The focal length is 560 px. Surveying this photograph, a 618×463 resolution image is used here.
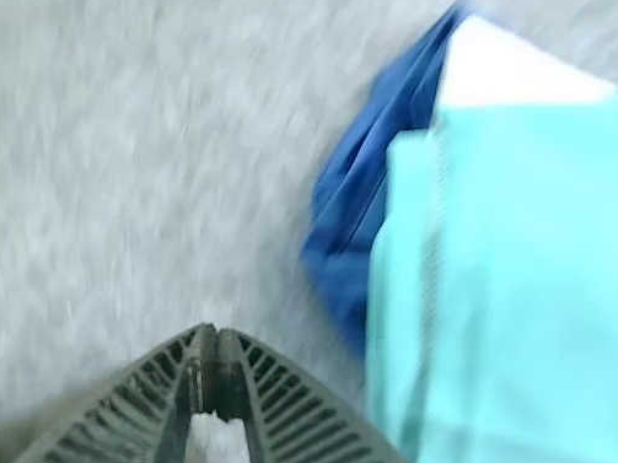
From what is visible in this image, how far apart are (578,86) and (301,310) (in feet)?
0.52

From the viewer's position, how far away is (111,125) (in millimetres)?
265

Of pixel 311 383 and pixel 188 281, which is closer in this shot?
pixel 311 383

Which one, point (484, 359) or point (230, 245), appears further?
point (230, 245)

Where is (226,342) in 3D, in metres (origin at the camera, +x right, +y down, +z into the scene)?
(-0.018, 0.024, 0.122)

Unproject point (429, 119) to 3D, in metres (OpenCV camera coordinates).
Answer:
(0.049, -0.046, 0.233)

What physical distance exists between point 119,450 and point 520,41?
0.26 meters

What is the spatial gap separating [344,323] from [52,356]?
12.3 cm

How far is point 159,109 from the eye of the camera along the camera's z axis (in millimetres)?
268

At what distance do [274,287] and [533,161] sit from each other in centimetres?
11.5

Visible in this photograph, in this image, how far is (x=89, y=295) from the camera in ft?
0.78

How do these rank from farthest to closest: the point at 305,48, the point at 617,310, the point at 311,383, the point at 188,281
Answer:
1. the point at 305,48
2. the point at 188,281
3. the point at 617,310
4. the point at 311,383

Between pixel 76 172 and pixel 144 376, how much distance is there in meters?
0.18

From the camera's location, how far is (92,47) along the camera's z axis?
281 millimetres

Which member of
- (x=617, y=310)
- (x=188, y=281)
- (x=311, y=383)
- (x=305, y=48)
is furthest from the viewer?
(x=305, y=48)

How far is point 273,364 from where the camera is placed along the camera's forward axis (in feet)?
0.37

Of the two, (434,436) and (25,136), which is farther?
(25,136)

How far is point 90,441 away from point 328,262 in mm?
131

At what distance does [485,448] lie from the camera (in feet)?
0.53

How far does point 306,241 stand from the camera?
9.08 inches

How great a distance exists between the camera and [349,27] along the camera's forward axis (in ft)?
0.93

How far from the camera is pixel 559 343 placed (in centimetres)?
15.6

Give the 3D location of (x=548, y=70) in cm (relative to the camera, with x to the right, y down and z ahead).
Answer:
(10.5, -7.1, 25.6)
